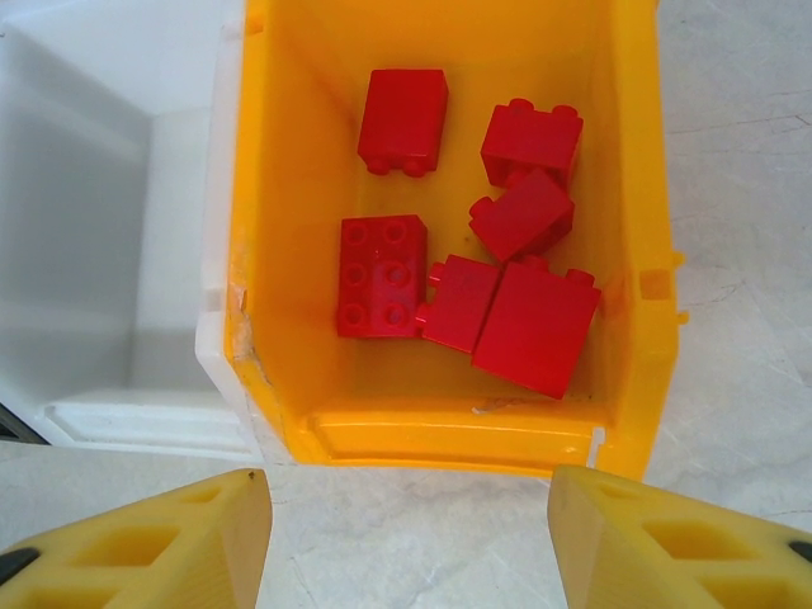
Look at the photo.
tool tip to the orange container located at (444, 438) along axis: 6.0 cm
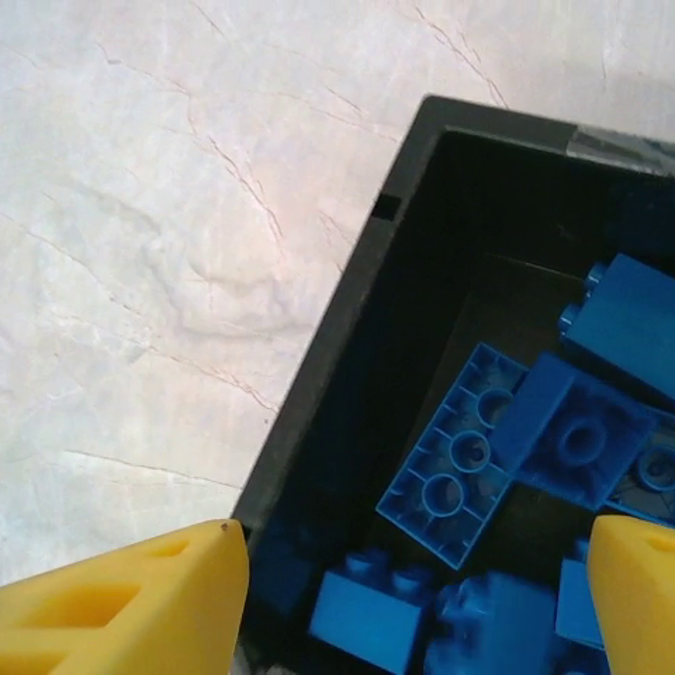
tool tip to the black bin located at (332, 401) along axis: 5.1 cm
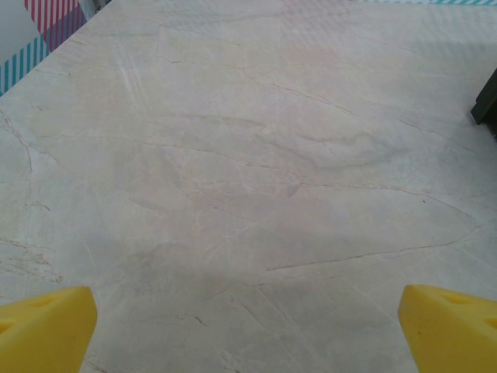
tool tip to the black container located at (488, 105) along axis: 13.4 cm
